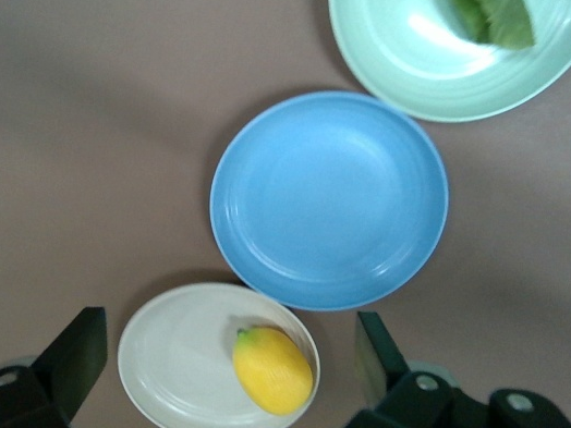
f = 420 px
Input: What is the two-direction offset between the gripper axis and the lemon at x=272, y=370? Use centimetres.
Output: 2.3cm right, 13.5cm down.
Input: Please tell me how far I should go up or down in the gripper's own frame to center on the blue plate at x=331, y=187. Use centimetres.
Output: 3.0cm up.
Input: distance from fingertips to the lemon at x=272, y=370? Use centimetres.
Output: Around 24.4cm.
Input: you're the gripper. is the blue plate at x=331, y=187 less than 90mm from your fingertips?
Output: No.
